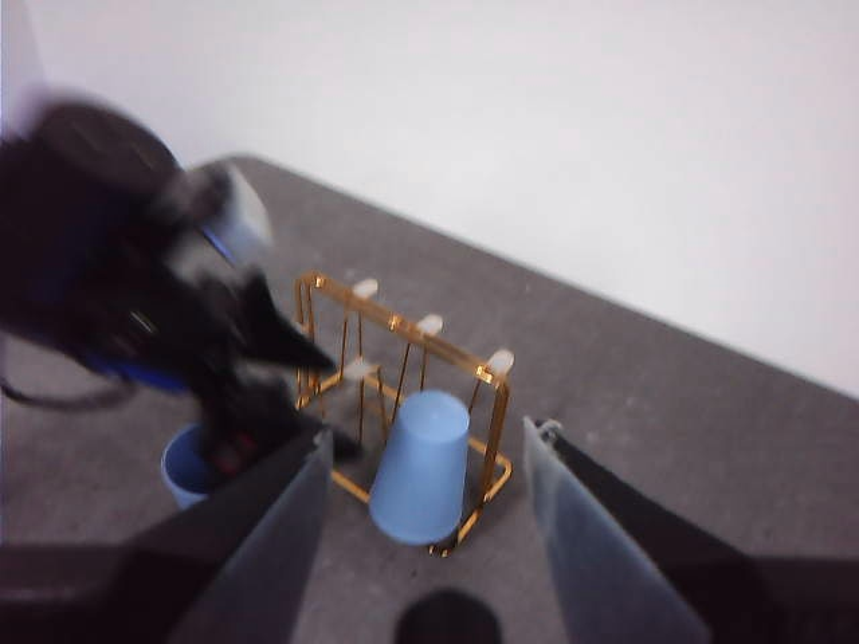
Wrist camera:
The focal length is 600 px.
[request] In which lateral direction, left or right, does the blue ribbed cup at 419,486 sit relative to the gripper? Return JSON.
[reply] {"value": "left"}
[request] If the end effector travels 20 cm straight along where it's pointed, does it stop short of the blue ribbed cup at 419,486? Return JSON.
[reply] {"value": true}
